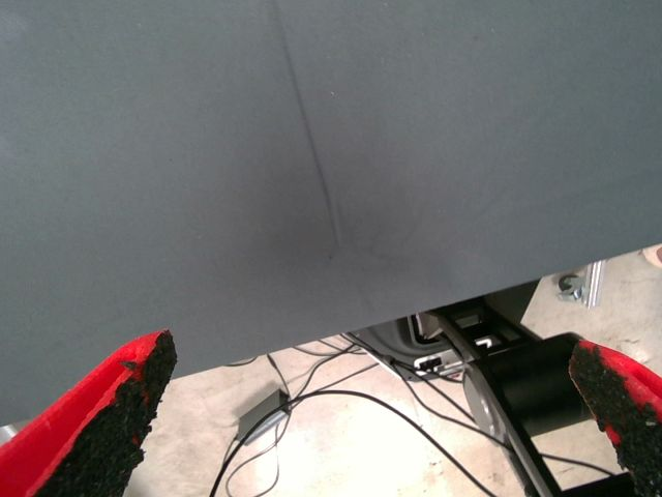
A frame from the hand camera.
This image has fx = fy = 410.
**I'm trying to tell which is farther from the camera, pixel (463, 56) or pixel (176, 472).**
Pixel (176, 472).

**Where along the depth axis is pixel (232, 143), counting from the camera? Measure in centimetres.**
24.3 centimeters.

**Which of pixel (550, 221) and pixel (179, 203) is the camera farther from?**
Pixel (550, 221).

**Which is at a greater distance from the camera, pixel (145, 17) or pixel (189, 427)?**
Pixel (189, 427).

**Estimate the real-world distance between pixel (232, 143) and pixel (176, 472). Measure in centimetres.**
198.5 centimeters.

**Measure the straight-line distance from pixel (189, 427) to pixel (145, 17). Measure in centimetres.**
178.0 centimeters.

